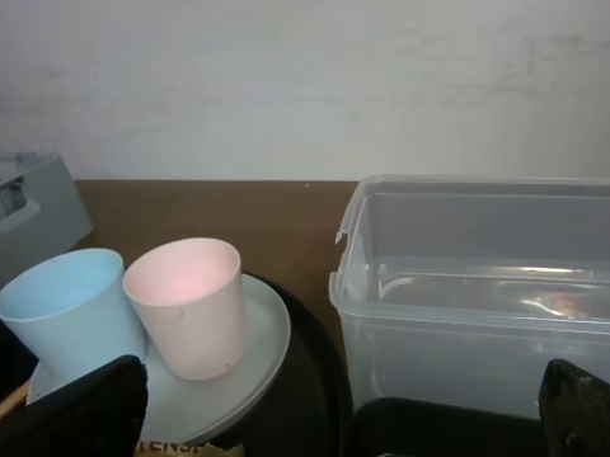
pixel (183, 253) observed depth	29.6 cm.
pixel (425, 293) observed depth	37.5 cm.
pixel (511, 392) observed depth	22.1 cm.
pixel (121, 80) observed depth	62.6 cm.
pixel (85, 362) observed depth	27.3 cm.
